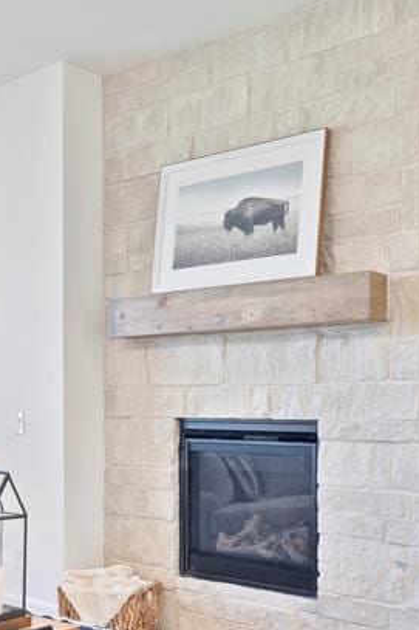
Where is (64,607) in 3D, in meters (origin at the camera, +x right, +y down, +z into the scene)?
(-0.66, 1.32, 3.81)

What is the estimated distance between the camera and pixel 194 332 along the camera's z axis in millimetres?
3794

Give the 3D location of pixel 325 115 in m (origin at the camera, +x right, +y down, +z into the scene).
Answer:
(0.49, -0.84, 3.61)

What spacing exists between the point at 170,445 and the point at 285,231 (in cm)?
120

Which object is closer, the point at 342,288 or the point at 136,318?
the point at 342,288

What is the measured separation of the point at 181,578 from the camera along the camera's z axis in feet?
13.1

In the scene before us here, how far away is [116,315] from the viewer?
4.15m

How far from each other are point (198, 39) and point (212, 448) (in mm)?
1924

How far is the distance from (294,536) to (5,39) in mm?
2647

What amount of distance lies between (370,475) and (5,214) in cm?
242

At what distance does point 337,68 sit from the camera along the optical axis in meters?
3.58

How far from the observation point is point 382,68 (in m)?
3.44

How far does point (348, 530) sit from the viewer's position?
341 cm

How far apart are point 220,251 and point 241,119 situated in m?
0.61

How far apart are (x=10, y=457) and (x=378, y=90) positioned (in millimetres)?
2559

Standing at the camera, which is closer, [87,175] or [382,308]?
[382,308]

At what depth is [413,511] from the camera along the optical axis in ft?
10.6

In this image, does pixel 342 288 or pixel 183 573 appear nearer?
pixel 342 288

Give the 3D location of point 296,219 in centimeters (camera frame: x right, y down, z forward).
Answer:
(36, -40, 358)

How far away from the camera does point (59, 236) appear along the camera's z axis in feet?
14.0

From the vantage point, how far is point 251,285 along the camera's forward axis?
141 inches
